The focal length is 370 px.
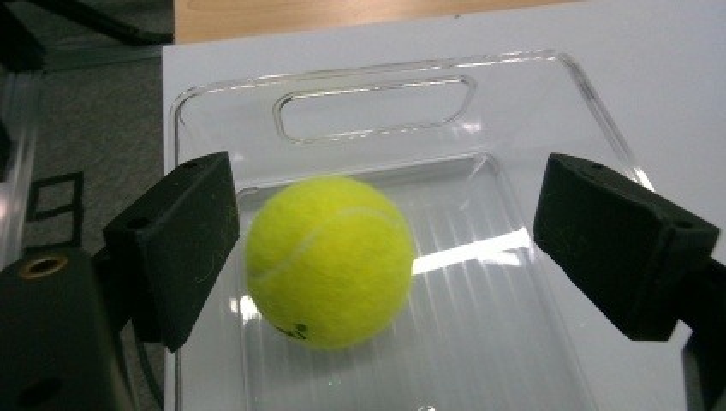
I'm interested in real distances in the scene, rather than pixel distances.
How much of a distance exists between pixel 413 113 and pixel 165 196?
6.70 inches

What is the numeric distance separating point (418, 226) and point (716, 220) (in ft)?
0.557

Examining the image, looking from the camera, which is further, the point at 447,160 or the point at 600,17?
the point at 600,17

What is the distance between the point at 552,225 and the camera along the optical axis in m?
0.092

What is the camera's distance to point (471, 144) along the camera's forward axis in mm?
214

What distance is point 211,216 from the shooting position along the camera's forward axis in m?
0.087

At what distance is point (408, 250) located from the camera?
0.143 metres

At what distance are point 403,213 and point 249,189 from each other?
0.269 ft

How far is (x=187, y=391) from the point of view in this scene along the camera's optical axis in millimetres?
152

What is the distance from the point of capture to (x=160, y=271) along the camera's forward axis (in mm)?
68

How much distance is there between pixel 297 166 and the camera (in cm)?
20.0

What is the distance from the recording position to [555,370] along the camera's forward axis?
0.168 m

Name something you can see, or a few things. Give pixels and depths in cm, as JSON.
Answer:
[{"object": "ribbed tray floor", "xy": [478, 341], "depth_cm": 17.0}]

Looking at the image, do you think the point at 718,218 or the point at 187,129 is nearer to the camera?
the point at 187,129

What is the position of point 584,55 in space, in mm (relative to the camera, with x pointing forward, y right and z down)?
(256, 154, -104)

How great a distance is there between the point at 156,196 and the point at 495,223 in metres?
0.164

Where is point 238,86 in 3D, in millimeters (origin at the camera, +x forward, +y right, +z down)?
(138, -46, -44)

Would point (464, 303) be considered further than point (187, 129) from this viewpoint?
Yes
